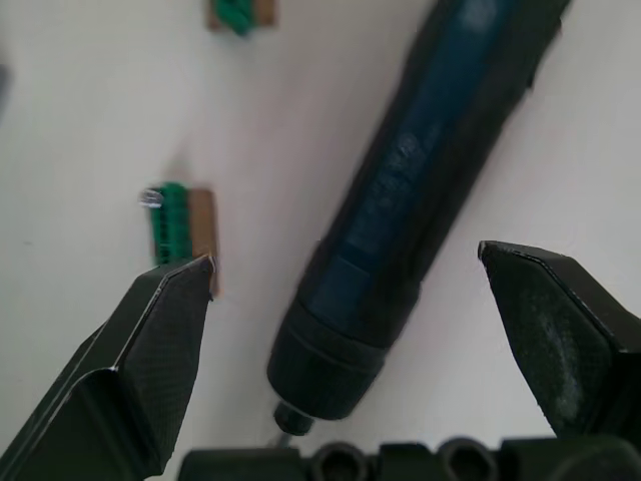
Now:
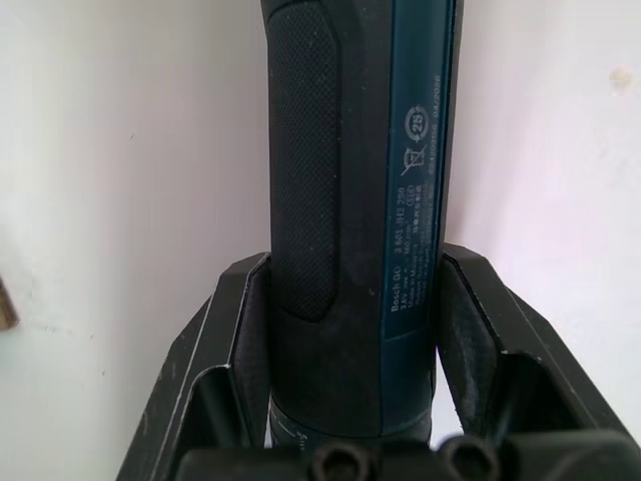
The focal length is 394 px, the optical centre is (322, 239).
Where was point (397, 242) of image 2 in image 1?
moved
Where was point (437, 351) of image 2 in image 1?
on the gripper
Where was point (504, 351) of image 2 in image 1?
on the gripper
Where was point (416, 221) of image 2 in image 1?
moved
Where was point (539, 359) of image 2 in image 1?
on the gripper
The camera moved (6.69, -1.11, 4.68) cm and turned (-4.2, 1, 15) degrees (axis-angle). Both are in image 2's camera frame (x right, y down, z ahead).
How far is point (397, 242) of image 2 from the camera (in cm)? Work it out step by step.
Same point in image 1: it moved, so can't triangulate
Depth ~ 7.0 cm
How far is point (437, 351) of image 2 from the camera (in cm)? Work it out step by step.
Same point in image 1: it moves with the camera, so can't triangulate
Depth ~ 8.7 cm
